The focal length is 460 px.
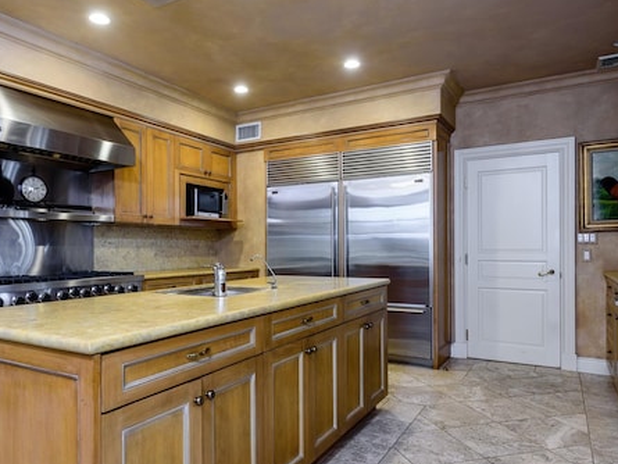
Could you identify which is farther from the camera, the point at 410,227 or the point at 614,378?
the point at 410,227

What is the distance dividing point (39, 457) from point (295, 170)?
415 cm

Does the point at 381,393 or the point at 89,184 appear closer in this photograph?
the point at 381,393

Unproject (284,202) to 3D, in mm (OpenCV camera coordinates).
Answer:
(-291, -334, 5210)

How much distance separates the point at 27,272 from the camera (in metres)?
3.57

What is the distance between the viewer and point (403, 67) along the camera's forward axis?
4154mm

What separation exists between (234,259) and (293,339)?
354 cm

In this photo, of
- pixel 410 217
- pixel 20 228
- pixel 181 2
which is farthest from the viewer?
pixel 410 217

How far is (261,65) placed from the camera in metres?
4.07

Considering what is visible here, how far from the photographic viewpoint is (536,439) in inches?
110

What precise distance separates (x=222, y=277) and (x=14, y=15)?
95.6 inches

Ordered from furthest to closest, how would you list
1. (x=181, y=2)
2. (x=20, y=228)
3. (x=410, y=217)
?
(x=410, y=217) > (x=20, y=228) > (x=181, y=2)

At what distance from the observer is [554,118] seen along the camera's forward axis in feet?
14.9

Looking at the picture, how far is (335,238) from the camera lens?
4873 millimetres

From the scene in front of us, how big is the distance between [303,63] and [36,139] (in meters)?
2.21

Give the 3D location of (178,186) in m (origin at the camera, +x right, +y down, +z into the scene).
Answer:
(-1.33, -0.46, 4.63)

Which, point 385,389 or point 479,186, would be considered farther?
point 479,186

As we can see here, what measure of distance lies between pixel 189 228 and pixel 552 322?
3.88 meters

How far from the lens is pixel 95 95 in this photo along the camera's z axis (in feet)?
12.5

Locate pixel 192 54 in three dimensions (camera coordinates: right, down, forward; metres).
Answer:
(-0.97, -1.46, 3.82)

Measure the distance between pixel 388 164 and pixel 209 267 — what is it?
237 centimetres

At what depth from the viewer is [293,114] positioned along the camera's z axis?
5176 millimetres

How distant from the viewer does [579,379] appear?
4071 millimetres
